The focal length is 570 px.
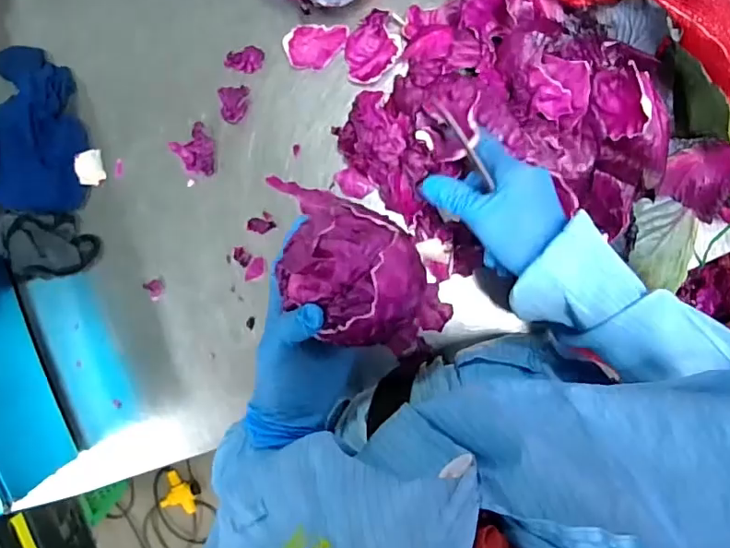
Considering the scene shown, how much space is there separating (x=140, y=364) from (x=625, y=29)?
2.018 ft

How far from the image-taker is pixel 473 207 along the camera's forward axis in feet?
1.303

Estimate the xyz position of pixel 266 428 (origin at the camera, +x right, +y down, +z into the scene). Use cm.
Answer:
(-7.3, 11.3, 40.2)

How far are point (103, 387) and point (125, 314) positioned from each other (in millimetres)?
93

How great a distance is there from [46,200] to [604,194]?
577mm

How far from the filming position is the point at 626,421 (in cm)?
26.7

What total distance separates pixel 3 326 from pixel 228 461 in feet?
1.077

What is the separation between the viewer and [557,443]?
25.4 centimetres

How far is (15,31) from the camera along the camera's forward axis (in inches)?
22.60

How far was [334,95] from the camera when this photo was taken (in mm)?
543

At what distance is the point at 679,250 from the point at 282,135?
417 mm

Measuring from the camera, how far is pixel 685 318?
0.367 m

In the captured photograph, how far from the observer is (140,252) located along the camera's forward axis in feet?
1.875

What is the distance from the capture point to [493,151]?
41.1 centimetres

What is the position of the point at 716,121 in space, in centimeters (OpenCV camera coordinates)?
(33.2, -14.9, 44.8)

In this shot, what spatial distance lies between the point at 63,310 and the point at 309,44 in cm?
39.6

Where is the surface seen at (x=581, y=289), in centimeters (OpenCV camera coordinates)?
(14.8, 0.9, 36.8)

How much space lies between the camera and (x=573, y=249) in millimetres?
367
